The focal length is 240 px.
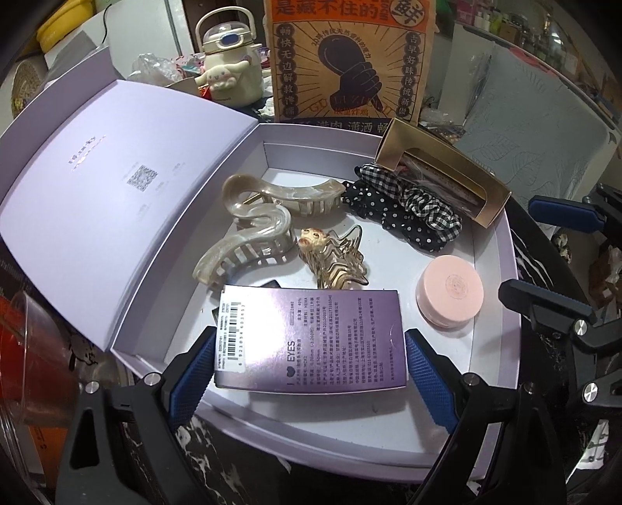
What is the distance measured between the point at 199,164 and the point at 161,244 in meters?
0.068

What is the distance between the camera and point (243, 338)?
0.101 meters

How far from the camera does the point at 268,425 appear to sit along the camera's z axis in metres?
0.108

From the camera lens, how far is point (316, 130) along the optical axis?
18.6cm

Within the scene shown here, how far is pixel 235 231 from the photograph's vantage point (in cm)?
19.8

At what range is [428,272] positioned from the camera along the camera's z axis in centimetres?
14.7

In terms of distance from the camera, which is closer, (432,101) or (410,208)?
(410,208)

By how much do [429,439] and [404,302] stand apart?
0.333 feet

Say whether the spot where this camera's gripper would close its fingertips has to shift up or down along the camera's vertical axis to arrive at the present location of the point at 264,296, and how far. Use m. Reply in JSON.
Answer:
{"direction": "up", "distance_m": 0.018}

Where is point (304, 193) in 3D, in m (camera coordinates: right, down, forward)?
(-0.004, -0.050, 0.167)

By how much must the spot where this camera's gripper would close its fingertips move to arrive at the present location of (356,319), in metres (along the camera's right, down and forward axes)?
(0.022, -0.008, -0.022)

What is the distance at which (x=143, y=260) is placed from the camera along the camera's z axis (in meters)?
0.120

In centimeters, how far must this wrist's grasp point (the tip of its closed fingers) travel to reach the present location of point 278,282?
5.2

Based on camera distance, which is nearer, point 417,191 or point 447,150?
point 447,150

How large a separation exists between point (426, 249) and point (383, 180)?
64mm

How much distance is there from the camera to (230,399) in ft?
0.432

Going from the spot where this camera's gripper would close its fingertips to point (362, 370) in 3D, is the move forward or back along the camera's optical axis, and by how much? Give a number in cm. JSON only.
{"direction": "back", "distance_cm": 3.5}

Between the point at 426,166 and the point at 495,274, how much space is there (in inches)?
3.58

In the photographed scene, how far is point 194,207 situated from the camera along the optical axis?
149 mm

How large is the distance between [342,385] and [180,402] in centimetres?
6.6

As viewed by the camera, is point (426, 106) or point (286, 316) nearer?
point (286, 316)

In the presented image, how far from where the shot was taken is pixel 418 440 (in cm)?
11.1

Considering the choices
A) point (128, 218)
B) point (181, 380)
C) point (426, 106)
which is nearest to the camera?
point (181, 380)

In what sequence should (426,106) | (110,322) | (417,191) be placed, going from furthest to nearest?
1. (426,106)
2. (417,191)
3. (110,322)

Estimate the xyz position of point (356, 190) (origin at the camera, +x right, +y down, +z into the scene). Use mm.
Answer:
(37, -57, 179)

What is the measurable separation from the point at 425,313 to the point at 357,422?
85 millimetres

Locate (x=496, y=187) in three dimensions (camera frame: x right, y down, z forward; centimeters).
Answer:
(12.9, -5.2, 12.2)
